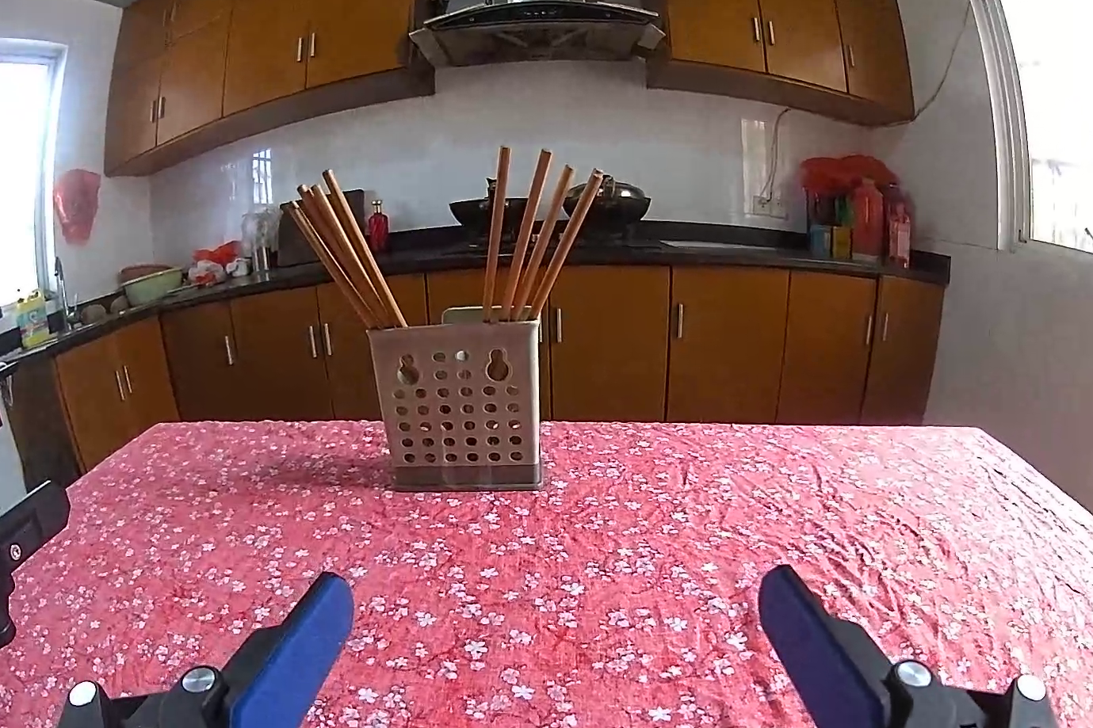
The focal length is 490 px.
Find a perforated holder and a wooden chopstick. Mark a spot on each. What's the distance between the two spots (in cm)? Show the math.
Perforated holder: at (459, 388), depth: about 37.3 cm
Wooden chopstick: at (516, 317), depth: about 34.9 cm
Offset in the image plane: about 6.8 cm
Depth offset = 37.3 - 34.9 = 2.4 cm
Distance = sqrt(offset in the image plane^2 + depth offset^2) = sqrt(6.8^2 + 2.4^2) = 7.2 cm
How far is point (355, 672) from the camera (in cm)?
22.8
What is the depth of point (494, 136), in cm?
173.5
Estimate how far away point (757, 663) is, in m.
0.23
